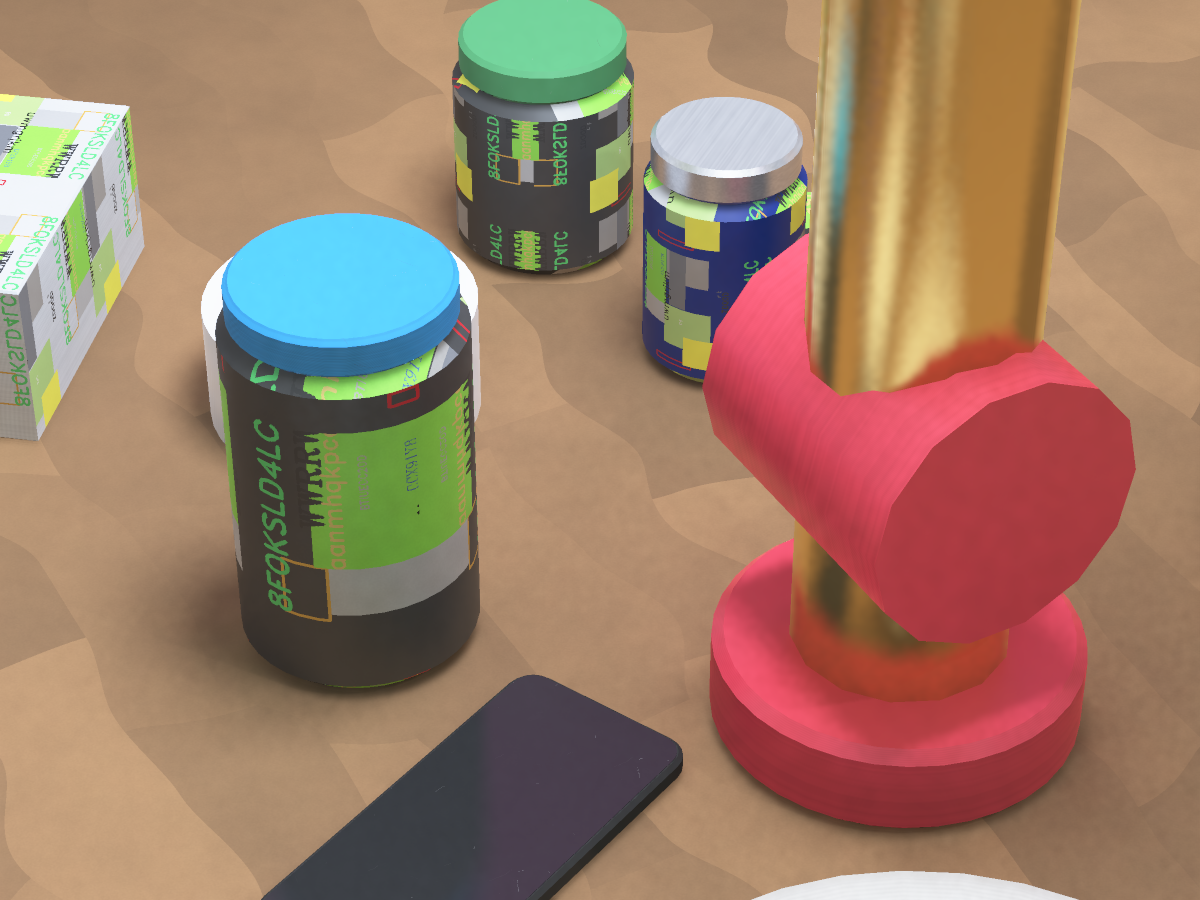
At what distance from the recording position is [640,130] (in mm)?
1352

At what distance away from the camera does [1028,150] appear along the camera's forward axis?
0.879m

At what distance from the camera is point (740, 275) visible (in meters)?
1.161

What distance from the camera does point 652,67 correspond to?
54.98 inches

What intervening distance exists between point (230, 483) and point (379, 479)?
0.064 m

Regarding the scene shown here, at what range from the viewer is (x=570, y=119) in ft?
3.973

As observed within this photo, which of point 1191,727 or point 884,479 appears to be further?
point 1191,727

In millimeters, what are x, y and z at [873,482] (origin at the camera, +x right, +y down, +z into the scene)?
(82, 10, 917)

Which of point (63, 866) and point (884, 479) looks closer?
point (884, 479)

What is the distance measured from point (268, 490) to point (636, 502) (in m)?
0.181

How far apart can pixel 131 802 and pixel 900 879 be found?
0.840ft

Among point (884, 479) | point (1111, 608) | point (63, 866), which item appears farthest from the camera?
point (1111, 608)

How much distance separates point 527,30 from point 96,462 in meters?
0.248

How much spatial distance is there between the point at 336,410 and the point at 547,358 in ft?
0.807

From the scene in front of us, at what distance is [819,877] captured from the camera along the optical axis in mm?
982

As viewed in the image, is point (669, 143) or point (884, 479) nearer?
point (884, 479)

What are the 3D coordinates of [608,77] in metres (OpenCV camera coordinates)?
(0.003, -0.149, 1.215)

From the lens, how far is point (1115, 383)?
1199mm

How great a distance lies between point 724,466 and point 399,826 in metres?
0.232

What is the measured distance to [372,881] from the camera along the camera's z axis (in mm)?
969

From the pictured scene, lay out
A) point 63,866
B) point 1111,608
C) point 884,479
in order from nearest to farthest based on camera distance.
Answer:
1. point 884,479
2. point 63,866
3. point 1111,608

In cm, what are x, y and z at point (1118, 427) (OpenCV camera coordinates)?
(16.0, -0.7, 94.1)

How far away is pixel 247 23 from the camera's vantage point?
142.9 cm
